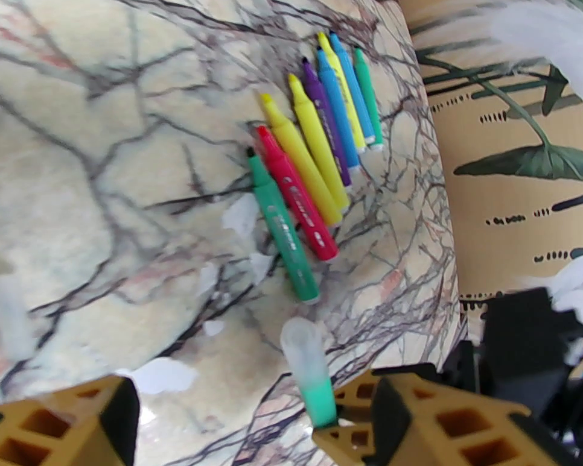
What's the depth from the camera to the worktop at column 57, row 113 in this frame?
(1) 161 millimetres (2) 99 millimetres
1
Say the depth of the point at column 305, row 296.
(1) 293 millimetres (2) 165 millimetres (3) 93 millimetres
1
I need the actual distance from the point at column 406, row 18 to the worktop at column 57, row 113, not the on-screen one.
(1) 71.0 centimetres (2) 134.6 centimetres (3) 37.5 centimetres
1
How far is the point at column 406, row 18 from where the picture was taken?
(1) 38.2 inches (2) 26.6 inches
2
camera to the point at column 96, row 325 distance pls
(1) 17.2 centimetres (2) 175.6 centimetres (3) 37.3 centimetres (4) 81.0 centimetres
1
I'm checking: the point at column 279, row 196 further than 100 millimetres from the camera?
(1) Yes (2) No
1
